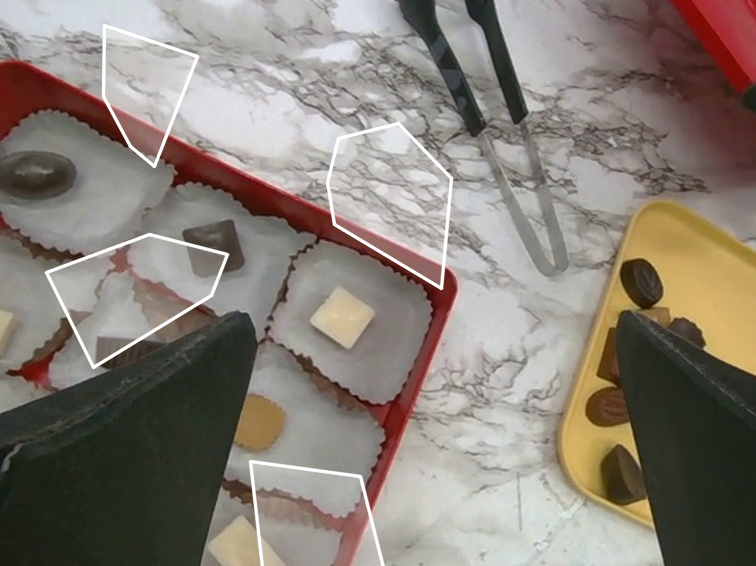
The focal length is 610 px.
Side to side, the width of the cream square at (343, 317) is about 3 cm.
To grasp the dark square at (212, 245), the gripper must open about 3 cm.
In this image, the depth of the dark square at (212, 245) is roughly 33 cm.
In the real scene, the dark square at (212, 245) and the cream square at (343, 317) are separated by 8 cm, point to point.
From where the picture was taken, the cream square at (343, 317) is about 34 cm away.
